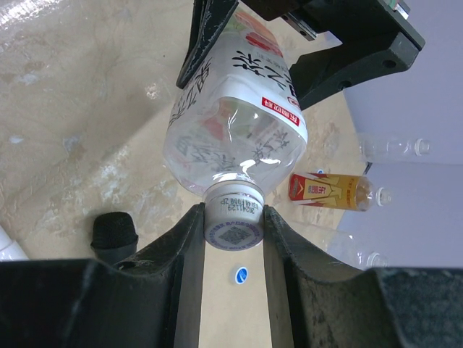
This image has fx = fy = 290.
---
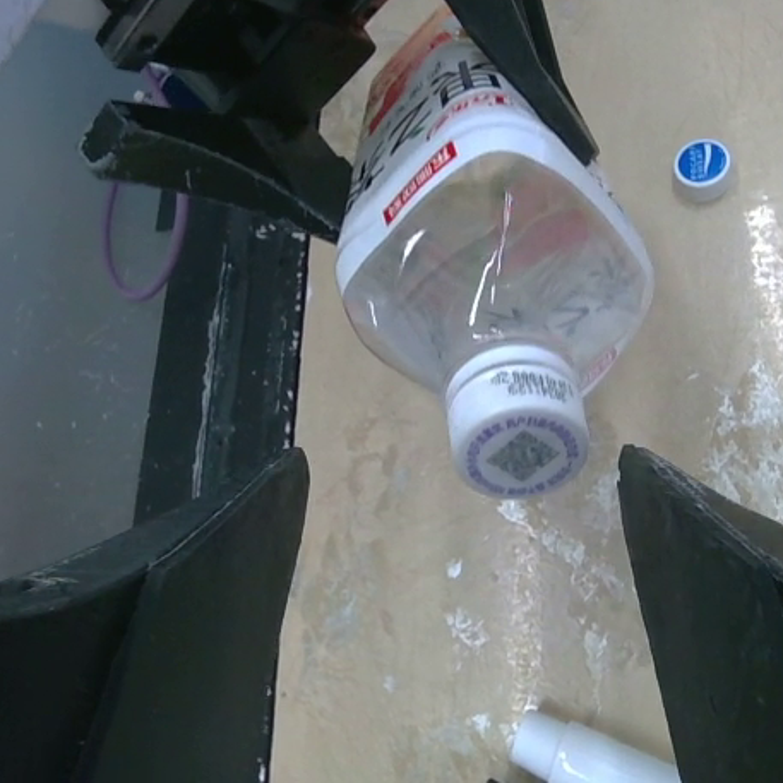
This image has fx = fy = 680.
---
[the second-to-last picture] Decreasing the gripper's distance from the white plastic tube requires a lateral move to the left.
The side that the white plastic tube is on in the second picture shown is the right.
